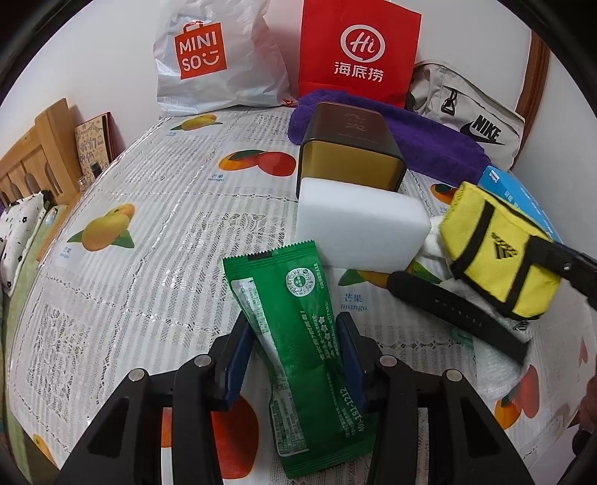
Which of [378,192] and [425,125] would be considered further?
[425,125]

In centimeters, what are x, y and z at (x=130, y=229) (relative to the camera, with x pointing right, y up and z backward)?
(-14.3, 2.6, -16.1)

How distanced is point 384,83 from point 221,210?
415 millimetres

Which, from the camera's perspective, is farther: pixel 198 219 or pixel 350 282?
pixel 198 219

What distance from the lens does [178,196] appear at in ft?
0.62

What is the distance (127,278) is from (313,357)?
0.448 feet

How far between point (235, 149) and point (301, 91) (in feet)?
0.82

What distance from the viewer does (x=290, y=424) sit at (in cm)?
8.7

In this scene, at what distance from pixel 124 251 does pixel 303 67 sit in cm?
42.8

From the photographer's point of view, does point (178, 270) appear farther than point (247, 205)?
No

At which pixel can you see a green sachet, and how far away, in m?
(299, 354), 0.101 m

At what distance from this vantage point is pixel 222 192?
0.20 meters

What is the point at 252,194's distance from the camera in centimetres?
19.5

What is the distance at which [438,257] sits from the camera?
160mm

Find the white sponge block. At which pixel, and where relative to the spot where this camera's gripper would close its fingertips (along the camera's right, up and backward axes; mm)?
(358, 228), offset (36, 52, 6)

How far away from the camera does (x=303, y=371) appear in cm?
9.9

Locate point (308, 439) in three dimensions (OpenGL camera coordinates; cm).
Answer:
(0.6, -8.4, -8.3)

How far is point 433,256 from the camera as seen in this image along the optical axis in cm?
16.9

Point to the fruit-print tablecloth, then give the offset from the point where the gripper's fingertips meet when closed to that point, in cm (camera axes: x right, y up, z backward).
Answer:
[149,261], offset (-10.6, 3.3, -1.3)

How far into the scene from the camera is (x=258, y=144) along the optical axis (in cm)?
25.5
